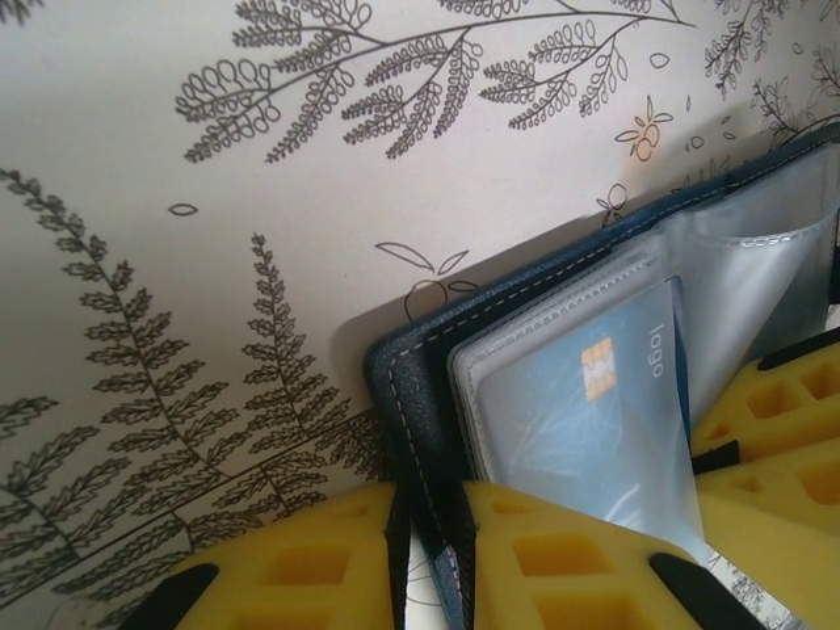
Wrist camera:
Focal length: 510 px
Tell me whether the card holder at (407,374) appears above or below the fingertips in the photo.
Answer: Above.
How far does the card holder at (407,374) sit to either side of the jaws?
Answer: Left 0.5cm.
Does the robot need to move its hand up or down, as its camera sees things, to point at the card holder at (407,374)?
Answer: Up.
